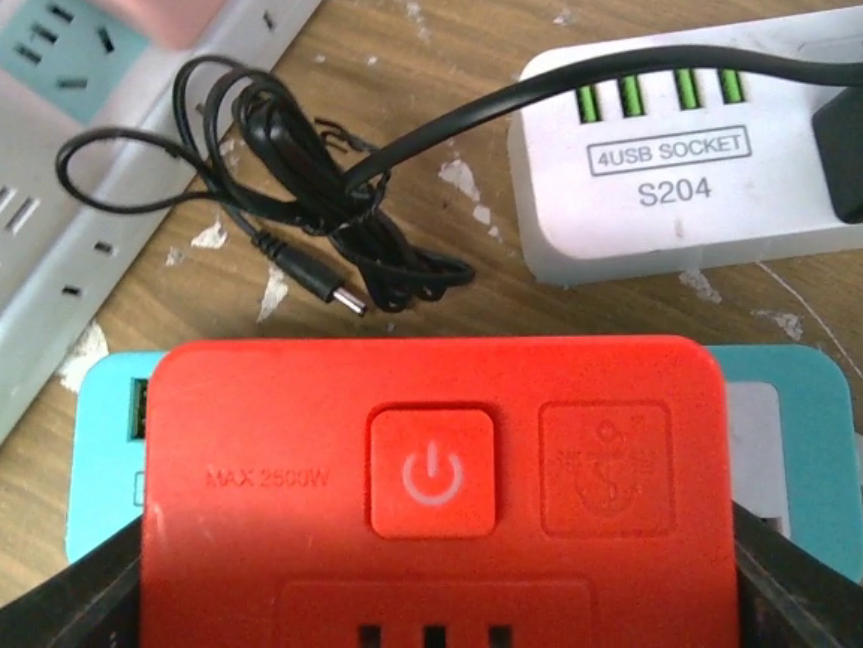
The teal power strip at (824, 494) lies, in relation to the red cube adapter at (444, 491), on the right side of it in the image.
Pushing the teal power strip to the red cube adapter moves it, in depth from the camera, closer
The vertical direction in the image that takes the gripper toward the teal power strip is down.
